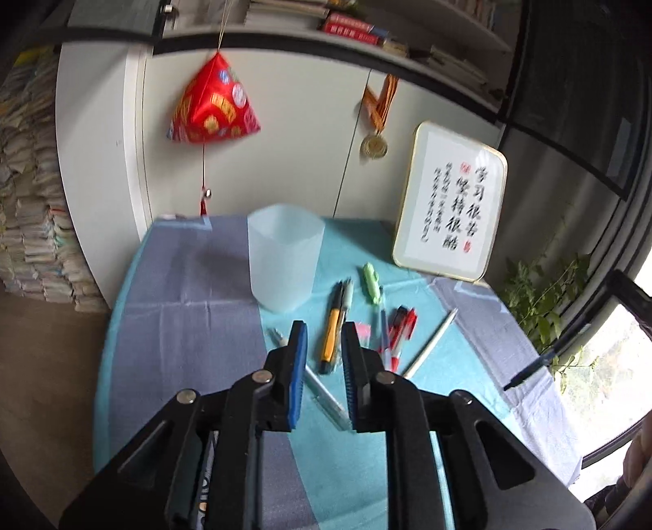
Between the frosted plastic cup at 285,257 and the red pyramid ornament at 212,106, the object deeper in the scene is the red pyramid ornament.
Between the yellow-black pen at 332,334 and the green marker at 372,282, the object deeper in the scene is the green marker.
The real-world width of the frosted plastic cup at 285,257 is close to 7.0cm.
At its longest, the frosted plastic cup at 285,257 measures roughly 11.8cm.
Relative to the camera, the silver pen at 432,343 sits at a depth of 27.5cm.
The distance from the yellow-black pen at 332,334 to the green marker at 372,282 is 10.3cm.
